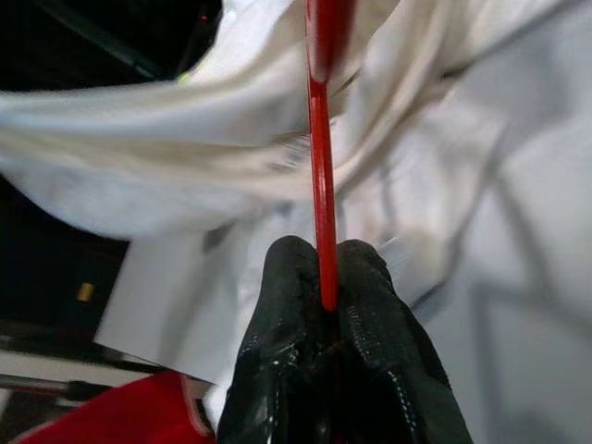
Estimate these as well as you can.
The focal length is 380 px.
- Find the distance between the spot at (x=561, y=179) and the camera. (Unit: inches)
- The camera is 5in from the spot at (x=561, y=179).
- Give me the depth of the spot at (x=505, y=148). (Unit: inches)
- About 6in from the camera.
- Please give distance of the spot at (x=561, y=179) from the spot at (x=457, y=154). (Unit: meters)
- Roughly 0.04m.
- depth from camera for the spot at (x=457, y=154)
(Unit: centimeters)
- Roughly 16cm from the viewpoint.
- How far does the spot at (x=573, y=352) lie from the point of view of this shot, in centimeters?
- The camera is 11cm from the spot at (x=573, y=352).
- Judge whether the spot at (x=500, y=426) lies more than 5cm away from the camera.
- yes
